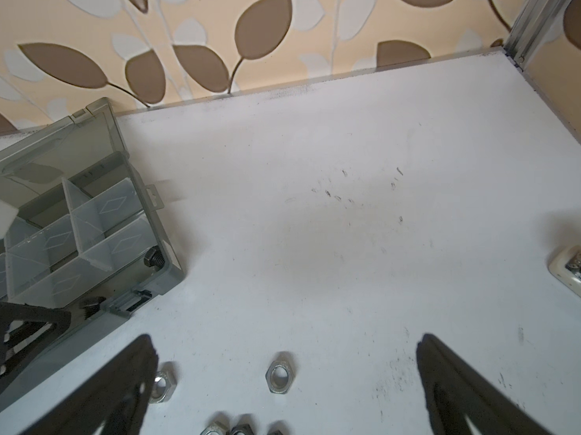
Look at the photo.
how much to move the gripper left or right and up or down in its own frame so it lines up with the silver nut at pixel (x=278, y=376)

Left by 0.2 inches; down by 6.6 inches.

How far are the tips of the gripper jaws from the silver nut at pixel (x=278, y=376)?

7.6 inches.

